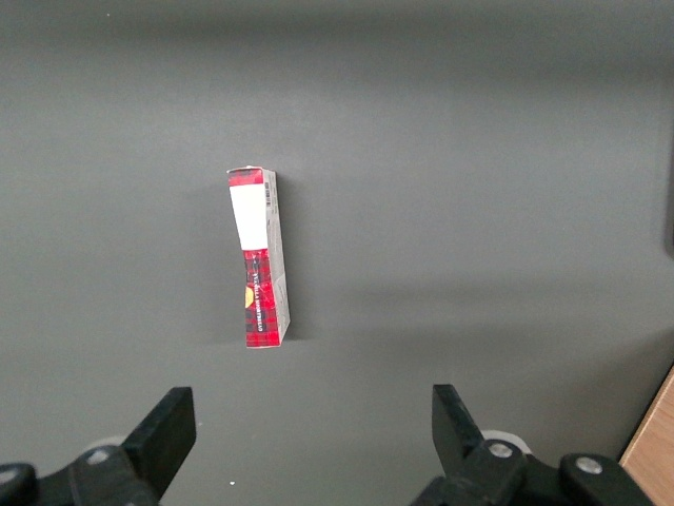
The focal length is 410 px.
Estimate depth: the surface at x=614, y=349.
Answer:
56.8 centimeters
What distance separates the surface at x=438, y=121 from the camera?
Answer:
51.5 centimeters
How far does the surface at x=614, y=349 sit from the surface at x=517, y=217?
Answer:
23.7 centimeters
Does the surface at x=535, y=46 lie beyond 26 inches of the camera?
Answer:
nope
